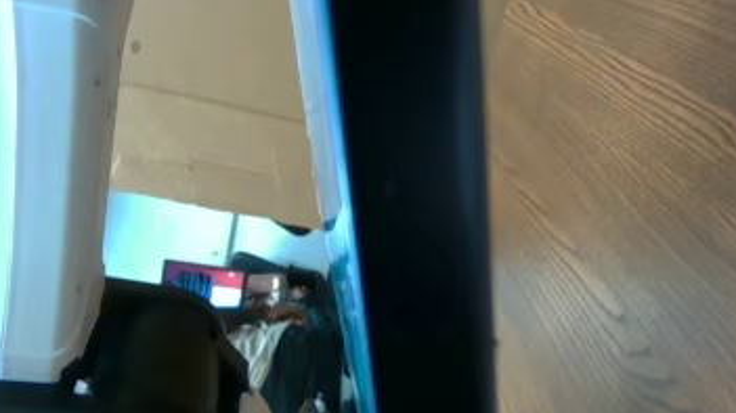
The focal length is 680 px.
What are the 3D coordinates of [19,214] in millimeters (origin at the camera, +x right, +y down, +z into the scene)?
(-130, 3, 255)

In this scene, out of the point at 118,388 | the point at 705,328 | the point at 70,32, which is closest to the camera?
the point at 70,32

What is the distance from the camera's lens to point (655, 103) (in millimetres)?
497

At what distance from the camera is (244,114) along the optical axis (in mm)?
907

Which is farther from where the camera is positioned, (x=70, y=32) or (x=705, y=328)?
(x=705, y=328)

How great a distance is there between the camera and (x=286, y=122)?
36.16 inches

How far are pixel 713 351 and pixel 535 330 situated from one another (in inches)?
9.53

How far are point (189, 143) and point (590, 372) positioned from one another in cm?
59.8

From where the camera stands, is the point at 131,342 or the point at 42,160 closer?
the point at 42,160

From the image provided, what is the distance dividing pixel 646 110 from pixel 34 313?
432mm

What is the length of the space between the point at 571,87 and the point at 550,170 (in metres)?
0.08

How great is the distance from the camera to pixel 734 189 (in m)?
0.40

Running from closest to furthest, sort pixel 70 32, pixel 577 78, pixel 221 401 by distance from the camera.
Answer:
pixel 70 32 < pixel 221 401 < pixel 577 78

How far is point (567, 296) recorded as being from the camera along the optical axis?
58.7 centimetres

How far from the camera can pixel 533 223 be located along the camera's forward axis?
2.220 ft

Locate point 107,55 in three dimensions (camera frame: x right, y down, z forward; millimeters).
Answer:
(-91, -53, 239)

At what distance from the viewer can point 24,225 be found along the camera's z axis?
0.845 feet

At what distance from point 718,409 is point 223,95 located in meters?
0.69

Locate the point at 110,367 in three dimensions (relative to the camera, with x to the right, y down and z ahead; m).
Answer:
(-0.114, 0.071, 0.305)

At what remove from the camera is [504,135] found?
0.79 meters

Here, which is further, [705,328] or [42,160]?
[705,328]

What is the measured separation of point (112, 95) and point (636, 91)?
1.353 ft

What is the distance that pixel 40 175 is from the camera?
9.80 inches
